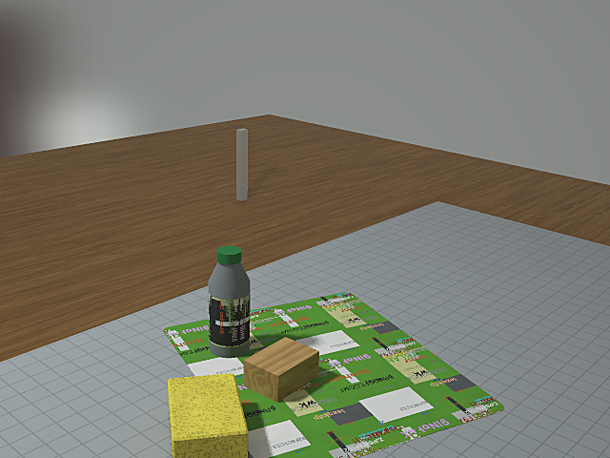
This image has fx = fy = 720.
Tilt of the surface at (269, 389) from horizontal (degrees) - 90°
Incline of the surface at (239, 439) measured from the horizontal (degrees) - 89°
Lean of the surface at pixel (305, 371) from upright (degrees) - 0°
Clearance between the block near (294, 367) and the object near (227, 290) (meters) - 0.049 m
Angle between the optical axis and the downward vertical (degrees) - 71°
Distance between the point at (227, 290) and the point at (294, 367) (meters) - 0.125 m
